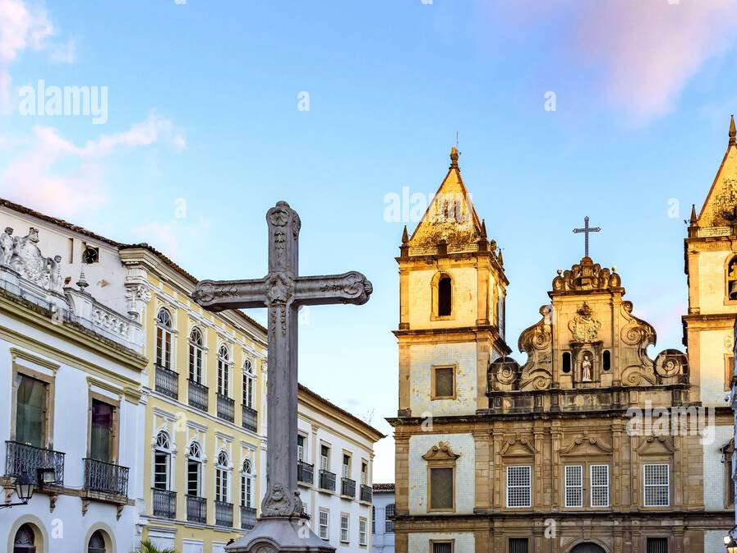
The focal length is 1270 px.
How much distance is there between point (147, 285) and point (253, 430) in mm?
8936

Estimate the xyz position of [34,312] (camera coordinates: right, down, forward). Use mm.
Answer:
(-6420, 691, 24773)

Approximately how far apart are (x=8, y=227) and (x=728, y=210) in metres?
33.5

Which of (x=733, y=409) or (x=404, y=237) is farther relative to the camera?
(x=404, y=237)

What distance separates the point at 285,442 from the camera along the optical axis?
13.2 m

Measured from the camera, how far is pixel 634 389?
52.1 meters

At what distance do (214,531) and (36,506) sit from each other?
1018 centimetres

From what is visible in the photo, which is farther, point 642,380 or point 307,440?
point 642,380

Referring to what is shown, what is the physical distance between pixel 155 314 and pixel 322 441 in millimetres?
16550

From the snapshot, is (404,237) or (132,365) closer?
(132,365)

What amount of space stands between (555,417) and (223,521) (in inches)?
831

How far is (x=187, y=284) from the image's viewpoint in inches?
1299

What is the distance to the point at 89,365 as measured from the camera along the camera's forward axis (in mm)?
27310

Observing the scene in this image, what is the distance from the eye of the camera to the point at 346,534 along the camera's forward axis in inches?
1936

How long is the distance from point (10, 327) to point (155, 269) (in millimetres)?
6834

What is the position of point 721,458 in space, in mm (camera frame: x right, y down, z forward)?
(14125, 7300, 50386)

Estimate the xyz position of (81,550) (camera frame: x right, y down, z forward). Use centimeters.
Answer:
(-582, 555, 2625)

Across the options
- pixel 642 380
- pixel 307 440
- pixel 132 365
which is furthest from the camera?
pixel 642 380

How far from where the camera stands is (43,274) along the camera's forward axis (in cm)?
2625

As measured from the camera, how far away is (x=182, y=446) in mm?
32235

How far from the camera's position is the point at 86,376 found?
2719 cm

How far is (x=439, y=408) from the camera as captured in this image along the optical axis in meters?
54.5

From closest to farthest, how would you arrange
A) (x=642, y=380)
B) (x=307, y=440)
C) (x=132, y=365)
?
(x=132, y=365), (x=307, y=440), (x=642, y=380)
